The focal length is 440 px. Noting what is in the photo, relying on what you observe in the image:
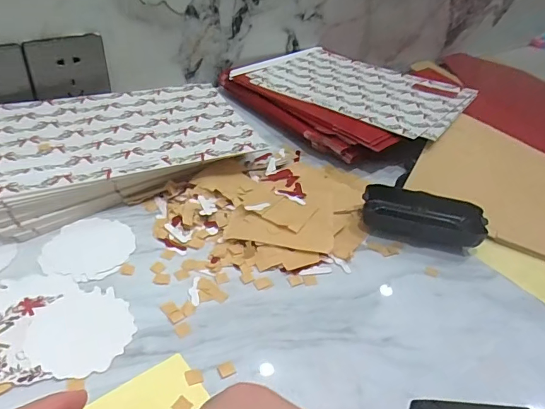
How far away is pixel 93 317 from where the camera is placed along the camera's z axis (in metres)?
0.316

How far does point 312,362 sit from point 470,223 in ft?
0.699

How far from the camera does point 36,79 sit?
0.491 m

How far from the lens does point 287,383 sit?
0.949 ft

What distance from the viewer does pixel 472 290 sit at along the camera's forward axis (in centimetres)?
37.2

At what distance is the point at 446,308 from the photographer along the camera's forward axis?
1.160 feet

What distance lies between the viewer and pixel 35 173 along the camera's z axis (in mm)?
382

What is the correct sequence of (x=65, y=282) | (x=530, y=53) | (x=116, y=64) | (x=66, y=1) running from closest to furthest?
(x=65, y=282) < (x=66, y=1) < (x=116, y=64) < (x=530, y=53)

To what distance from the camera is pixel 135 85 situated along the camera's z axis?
56.6cm

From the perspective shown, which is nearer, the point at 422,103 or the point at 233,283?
the point at 233,283

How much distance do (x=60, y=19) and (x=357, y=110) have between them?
0.350 metres

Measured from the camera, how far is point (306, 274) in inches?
14.55

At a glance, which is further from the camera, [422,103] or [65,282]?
[422,103]

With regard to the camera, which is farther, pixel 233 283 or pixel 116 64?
pixel 116 64

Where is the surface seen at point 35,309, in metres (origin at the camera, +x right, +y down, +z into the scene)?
(-0.169, 0.075, 0.315)

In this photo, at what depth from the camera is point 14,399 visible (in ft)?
0.871

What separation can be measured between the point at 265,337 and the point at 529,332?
0.204m

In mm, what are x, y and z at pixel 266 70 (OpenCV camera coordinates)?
(-9, -193, 635)

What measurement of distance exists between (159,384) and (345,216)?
23.1 cm

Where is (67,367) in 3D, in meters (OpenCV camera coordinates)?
(-0.132, 0.105, 0.284)

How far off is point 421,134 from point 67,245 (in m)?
0.375

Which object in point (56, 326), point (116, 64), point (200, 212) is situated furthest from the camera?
point (116, 64)

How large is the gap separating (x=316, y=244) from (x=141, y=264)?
0.149 m
